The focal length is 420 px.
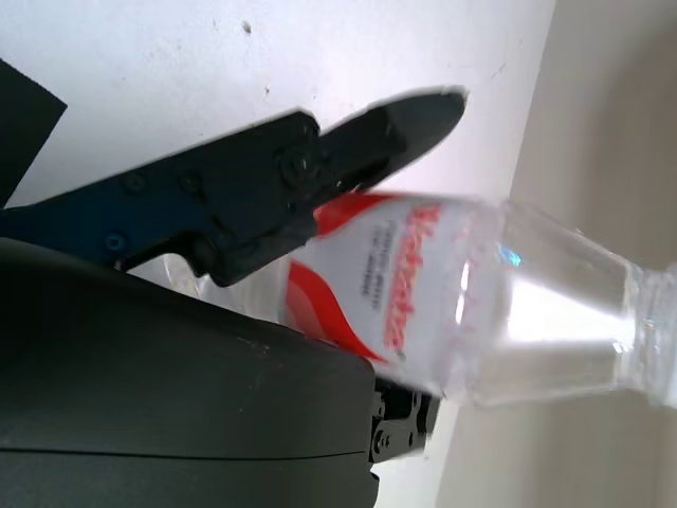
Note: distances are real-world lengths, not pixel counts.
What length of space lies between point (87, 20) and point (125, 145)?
37mm

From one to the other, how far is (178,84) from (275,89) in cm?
5.4

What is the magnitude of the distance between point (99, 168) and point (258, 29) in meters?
0.10

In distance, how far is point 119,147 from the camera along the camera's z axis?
0.14 m

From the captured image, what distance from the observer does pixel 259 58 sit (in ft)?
0.61

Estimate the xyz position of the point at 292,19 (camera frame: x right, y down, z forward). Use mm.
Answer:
(-26, -113, 198)

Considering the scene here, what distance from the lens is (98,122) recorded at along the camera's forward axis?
132mm

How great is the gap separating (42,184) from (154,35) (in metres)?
0.06

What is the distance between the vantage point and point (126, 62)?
0.14 meters

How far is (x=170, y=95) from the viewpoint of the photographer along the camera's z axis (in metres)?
0.15

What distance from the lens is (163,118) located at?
0.15m

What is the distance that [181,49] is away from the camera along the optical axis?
152mm

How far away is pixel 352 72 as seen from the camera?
24.9cm

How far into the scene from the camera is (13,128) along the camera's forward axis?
0.11 m

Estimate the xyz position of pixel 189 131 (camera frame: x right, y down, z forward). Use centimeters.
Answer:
(-6.1, -4.8, 16.0)

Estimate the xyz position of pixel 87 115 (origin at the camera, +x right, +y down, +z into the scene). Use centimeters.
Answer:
(-8.1, -4.3, 12.9)
